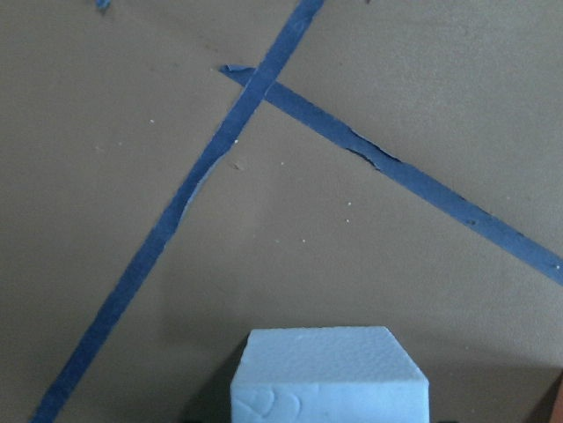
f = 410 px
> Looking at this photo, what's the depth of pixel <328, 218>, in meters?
about 0.182 meters
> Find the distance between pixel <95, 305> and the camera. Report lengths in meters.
about 0.185 meters
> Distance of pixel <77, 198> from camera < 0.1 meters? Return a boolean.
false
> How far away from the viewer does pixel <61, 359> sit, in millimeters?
about 185 millimeters
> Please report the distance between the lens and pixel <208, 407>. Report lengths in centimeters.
about 18.2 centimeters
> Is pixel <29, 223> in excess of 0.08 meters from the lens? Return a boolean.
true
